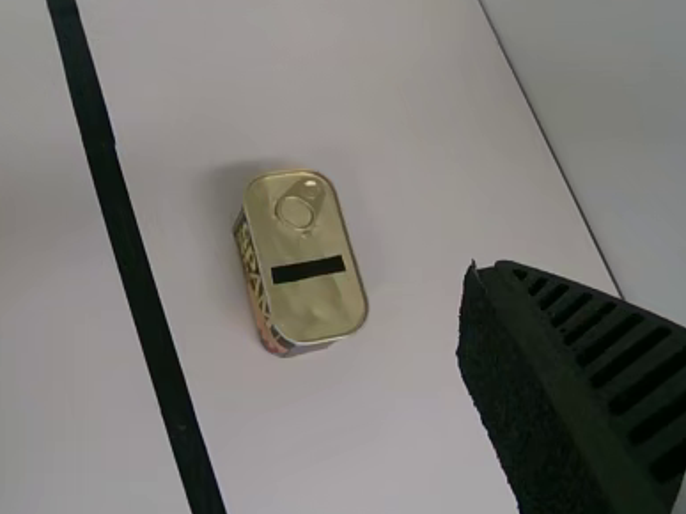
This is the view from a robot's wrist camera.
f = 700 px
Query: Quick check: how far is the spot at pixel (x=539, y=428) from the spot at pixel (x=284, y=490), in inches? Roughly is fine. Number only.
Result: 13
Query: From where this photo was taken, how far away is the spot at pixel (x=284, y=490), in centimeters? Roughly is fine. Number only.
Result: 39
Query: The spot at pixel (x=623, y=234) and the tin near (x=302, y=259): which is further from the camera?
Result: spot at pixel (x=623, y=234)
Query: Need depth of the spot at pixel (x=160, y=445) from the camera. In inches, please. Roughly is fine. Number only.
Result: 15
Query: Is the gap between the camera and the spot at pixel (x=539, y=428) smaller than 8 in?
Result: yep
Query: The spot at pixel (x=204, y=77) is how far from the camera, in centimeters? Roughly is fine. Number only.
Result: 46
